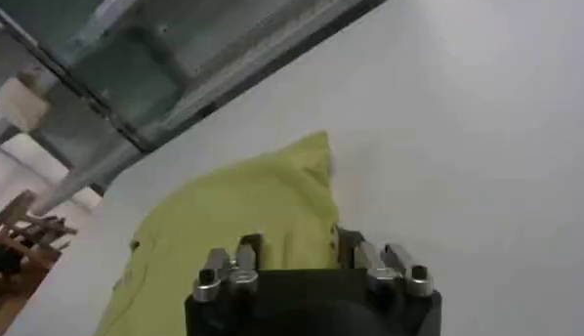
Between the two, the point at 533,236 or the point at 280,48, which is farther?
the point at 280,48

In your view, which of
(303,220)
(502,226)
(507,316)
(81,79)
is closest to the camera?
(507,316)

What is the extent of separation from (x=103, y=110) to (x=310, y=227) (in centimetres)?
99.4

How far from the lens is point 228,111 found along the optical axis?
0.573 meters

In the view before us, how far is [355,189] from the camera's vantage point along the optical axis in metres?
0.247

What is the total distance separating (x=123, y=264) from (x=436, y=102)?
390 mm

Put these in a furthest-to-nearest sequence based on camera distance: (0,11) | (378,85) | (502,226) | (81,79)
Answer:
(81,79), (0,11), (378,85), (502,226)

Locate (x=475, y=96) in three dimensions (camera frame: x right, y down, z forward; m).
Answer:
(0.138, -0.054, 0.242)

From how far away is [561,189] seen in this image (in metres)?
0.160

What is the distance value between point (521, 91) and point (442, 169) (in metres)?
0.079

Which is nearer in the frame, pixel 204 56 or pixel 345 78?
pixel 345 78

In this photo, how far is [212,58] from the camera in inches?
56.40

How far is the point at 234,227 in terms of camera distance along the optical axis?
0.287m

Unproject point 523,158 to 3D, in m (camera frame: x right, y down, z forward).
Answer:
(0.133, -0.005, 0.182)

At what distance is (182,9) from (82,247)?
1.111 metres

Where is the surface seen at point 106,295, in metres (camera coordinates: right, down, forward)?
(-0.210, 0.144, 0.363)

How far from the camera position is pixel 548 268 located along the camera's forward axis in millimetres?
140

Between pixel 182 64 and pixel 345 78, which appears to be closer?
pixel 345 78

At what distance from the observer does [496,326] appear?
0.447ft

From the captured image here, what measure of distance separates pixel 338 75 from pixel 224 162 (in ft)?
0.608

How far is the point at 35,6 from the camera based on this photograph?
3.071 feet

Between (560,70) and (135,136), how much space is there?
1.125 m

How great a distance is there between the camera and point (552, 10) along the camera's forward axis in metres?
0.258
